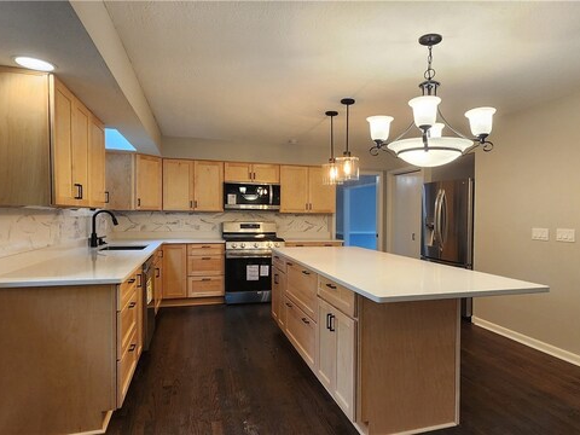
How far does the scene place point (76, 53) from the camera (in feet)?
5.19

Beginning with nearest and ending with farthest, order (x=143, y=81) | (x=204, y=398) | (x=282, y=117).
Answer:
(x=204, y=398) → (x=143, y=81) → (x=282, y=117)

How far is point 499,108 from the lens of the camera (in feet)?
10.7

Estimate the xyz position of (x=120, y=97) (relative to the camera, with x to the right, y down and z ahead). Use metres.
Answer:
(-1.15, -0.81, 2.19)

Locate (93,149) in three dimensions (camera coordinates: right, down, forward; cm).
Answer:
(-158, -55, 258)

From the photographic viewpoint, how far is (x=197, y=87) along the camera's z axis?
276 centimetres

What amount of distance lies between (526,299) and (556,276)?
36cm

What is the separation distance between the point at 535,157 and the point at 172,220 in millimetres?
4399

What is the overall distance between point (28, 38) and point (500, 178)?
157 inches

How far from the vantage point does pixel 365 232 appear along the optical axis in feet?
29.9

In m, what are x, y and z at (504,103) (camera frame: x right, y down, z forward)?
(1.98, -1.06, 3.12)

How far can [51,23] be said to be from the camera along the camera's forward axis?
132 cm

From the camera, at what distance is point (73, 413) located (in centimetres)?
175

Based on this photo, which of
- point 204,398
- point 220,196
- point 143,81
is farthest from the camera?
point 220,196

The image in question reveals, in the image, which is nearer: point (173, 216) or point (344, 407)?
point (344, 407)

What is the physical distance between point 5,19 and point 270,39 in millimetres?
1269

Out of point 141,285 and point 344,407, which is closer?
point 344,407

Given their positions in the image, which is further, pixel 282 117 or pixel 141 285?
pixel 282 117

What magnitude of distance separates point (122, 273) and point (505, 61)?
2.85 metres

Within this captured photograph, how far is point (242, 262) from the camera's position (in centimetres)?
441

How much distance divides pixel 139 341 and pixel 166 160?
2.74 metres

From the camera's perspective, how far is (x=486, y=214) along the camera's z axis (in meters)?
3.68

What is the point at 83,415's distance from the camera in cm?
177
